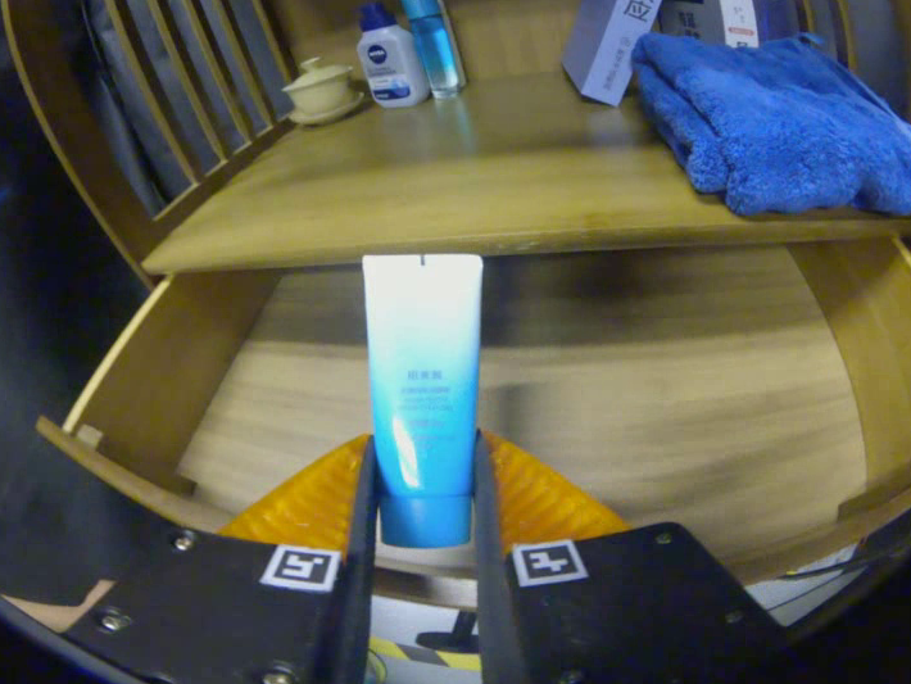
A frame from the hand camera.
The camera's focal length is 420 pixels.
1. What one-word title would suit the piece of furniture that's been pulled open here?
Drawer
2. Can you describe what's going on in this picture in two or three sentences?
A two-fingered gripper is holding a blue-and-white squeeze tube in front of an open, empty wooden drawer. On the wooden surface above the drawer are a lidded cup on a saucer, two bottles, some boxes and a folded blue towel.
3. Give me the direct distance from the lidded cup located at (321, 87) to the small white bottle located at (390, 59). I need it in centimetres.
8.0
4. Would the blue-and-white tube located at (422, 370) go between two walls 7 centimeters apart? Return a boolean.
True
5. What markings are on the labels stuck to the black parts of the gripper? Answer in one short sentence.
They have black-and-white square marker patterns, like simple blocky codes.
